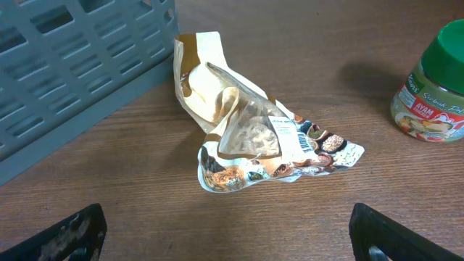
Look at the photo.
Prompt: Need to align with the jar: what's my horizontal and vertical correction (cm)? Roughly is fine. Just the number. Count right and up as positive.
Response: [16, 1]

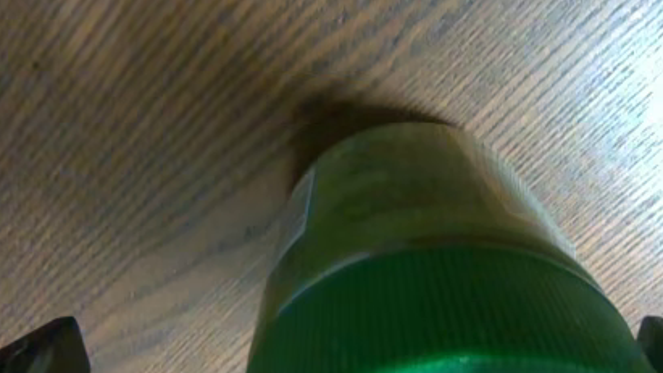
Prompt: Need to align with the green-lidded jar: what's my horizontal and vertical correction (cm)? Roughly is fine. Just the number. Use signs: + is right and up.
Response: [1, 3]

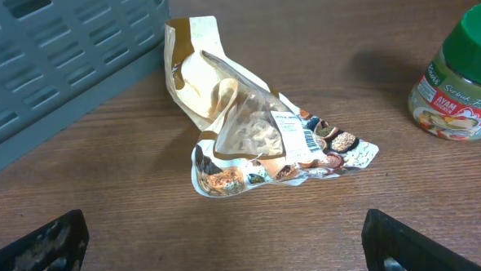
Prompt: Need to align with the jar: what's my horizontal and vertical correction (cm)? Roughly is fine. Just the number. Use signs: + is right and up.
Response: [16, 1]

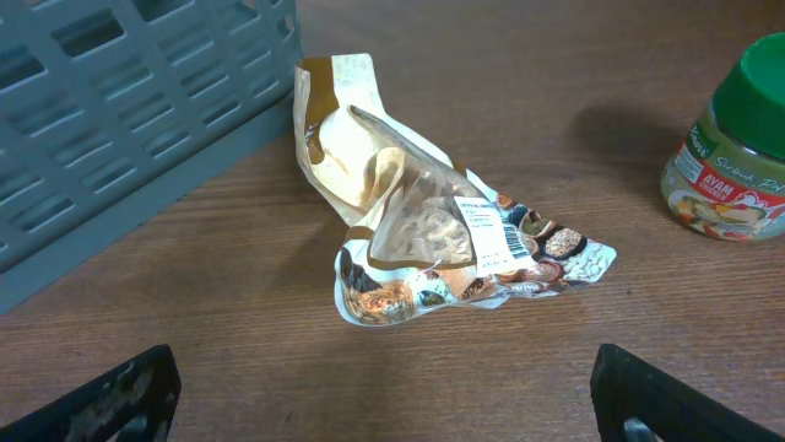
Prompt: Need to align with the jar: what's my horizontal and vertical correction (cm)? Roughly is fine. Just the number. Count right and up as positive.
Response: [16, 1]

